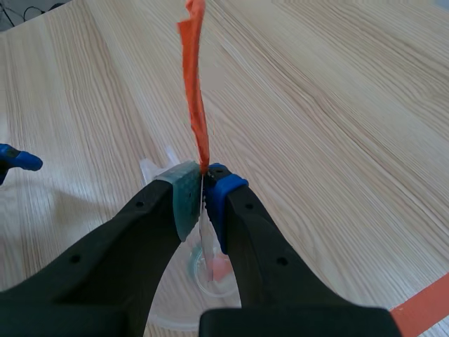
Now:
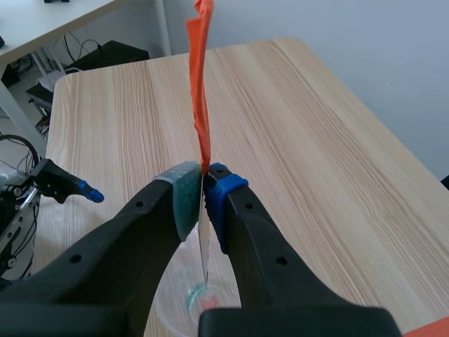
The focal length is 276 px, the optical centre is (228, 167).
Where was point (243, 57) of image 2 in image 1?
out of view
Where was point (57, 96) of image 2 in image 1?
out of view
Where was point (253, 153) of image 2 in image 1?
[237, 67]
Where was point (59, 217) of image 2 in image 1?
[12, 204]
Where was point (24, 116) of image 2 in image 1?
out of view
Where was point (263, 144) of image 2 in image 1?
[247, 53]
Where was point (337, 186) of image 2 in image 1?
[354, 78]
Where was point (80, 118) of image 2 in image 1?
[17, 84]
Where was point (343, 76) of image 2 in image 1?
out of view
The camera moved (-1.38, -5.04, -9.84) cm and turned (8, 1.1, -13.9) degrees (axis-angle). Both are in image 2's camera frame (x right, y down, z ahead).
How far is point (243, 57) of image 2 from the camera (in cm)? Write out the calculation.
Match in image 1: out of view, so can't triangulate
Depth by eye ~ 66.2 cm
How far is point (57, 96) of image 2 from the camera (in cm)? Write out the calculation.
Match in image 1: out of view, so can't triangulate
Depth by eye ~ 57.4 cm
